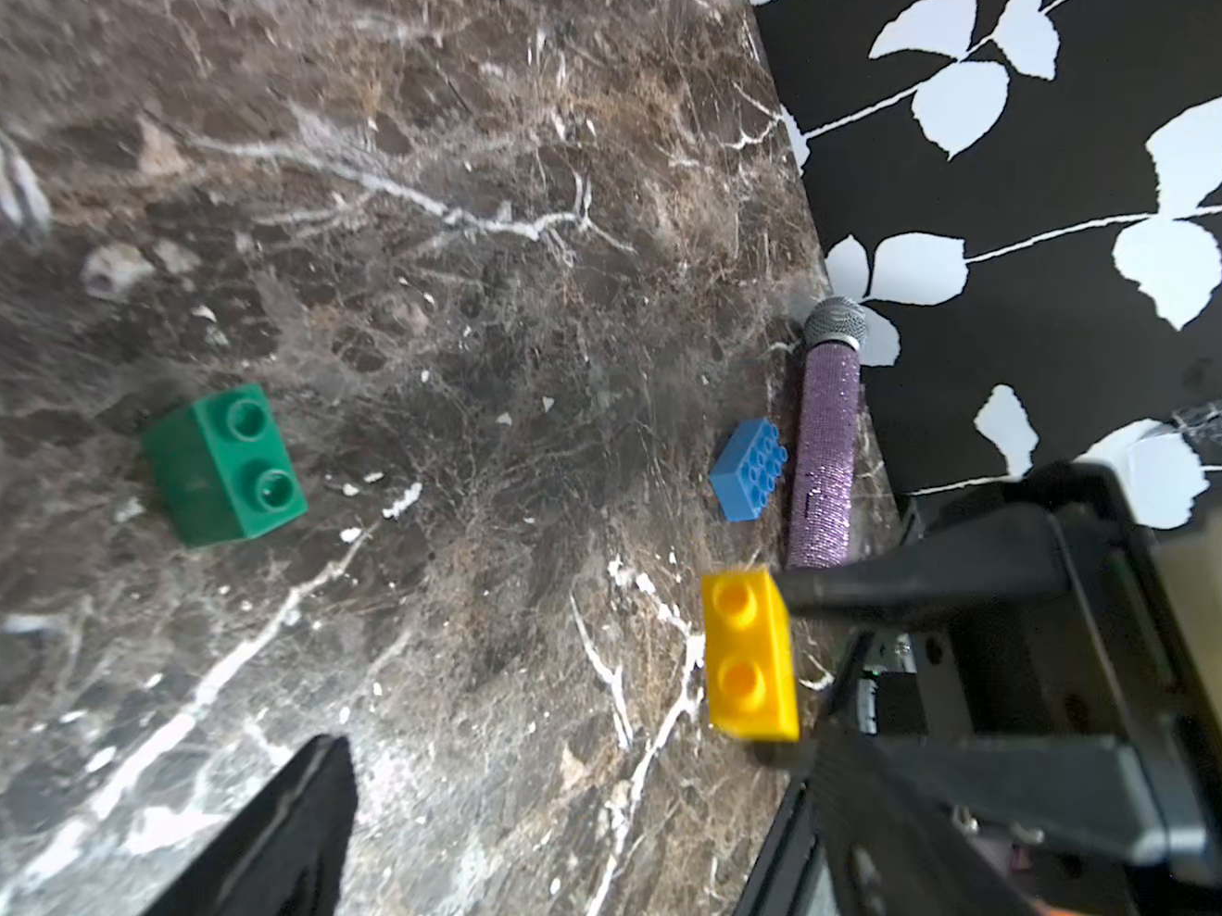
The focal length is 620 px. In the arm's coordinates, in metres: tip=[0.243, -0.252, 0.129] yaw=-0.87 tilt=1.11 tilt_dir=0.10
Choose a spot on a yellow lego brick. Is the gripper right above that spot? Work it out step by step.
Yellow lego brick: at (754, 710)
Where the gripper would land: (251, 713)
Error right in the picture ≈ 0.060 m
Error up in the picture ≈ 0.003 m
Picture right, in the arm's axes = (cos(yaw), sin(yaw)) = (cos(-0.87), sin(-0.87)) = (0.645, -0.764)
Picture up, in the arm's axes = (-sin(yaw), cos(yaw)) = (0.764, 0.645)
Move = error right × picture right + error up × picture up = 0.060 × (0.645, -0.764) + 0.003 × (0.764, 0.645) = (0.041, -0.044) m
Goal = tip + move = (0.243, -0.252) + (0.041, -0.044) = (0.284, -0.296) m
Distance to move = √(0.041² + (-0.044)²) = 0.060 m
Lined up (within 0.02 m)? 0.060 ≥ 0.02, so no
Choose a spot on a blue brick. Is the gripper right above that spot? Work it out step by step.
Blue brick: at (749, 471)
Where the gripper would land: (251, 713)
Error right in the picture ≈ 0.256 m
Error up in the picture ≈ 0.108 m
Picture right, in the arm's axes = (cos(yaw), sin(yaw)) = (cos(-0.87), sin(-0.87)) = (0.645, -0.764)
Picture up, in the arm's axes = (-sin(yaw), cos(yaw)) = (0.764, 0.645)
Move = error right × picture right + error up × picture up = 0.256 × (0.645, -0.764) + 0.108 × (0.764, 0.645) = (0.248, -0.126) m
Goal = tip + move = (0.243, -0.252) + (0.248, -0.126) = (0.491, -0.378) m
Distance to move = √(0.248² + (-0.126)²) = 0.278 m
Lined up (within 0.02 m)? 0.278 ≥ 0.02, so no
